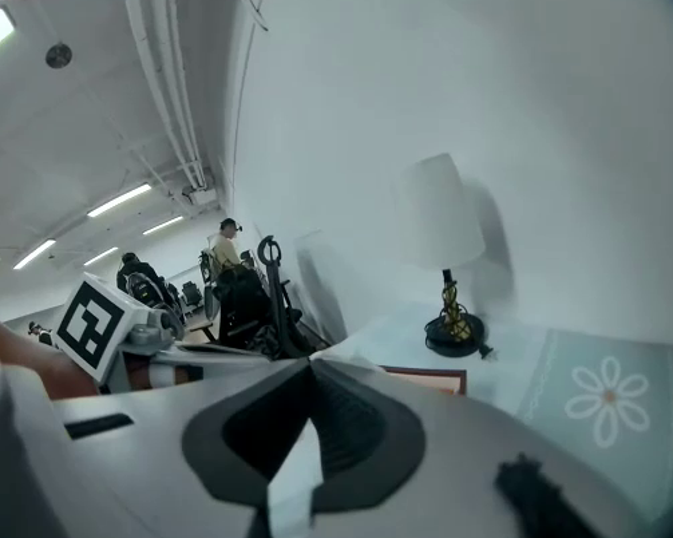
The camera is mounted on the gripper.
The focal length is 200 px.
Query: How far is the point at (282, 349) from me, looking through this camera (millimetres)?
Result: roughly 1018mm
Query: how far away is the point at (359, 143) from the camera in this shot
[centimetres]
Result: roughly 54.0cm
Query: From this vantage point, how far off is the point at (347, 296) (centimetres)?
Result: roughly 106.4cm
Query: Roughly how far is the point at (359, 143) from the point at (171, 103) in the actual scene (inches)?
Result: roughly 77.9in
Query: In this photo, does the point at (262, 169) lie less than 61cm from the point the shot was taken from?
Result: no
